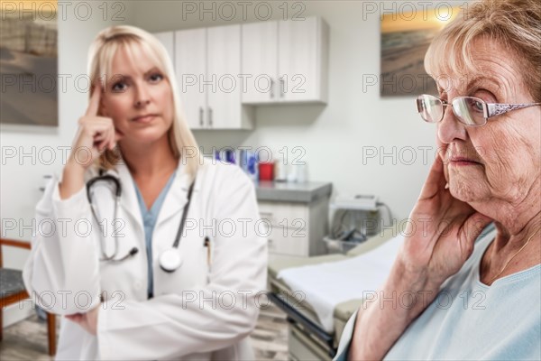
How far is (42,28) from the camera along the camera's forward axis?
1.28 metres

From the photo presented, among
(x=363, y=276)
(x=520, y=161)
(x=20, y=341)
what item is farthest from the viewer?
(x=20, y=341)

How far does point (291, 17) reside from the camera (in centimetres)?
275

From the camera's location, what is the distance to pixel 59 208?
931 millimetres

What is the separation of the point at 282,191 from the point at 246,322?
1602 millimetres

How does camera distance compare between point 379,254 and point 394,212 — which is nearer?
point 379,254

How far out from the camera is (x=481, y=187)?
1.81ft

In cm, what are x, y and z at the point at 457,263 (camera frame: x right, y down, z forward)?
(30, 13, 69)

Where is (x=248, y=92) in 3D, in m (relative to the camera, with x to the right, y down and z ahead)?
(-0.15, -0.60, 2.91)

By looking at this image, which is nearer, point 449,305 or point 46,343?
point 449,305

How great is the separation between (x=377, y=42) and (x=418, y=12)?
293 mm

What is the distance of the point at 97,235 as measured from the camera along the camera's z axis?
0.99 metres

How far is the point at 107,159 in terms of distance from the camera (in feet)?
3.59

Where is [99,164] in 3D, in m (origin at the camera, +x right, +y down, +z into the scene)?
(-0.43, -0.04, 1.08)

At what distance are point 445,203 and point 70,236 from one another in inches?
29.8

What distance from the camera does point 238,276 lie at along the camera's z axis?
968 millimetres

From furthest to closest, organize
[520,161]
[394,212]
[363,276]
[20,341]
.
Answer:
[394,212], [20,341], [363,276], [520,161]

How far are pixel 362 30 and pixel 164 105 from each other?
2.08 meters

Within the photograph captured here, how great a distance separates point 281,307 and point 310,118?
186 cm

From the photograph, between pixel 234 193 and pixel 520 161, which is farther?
pixel 234 193

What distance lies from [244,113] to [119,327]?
7.36ft

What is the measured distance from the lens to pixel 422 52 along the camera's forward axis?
2551 millimetres

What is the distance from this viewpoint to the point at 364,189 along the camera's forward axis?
111 inches
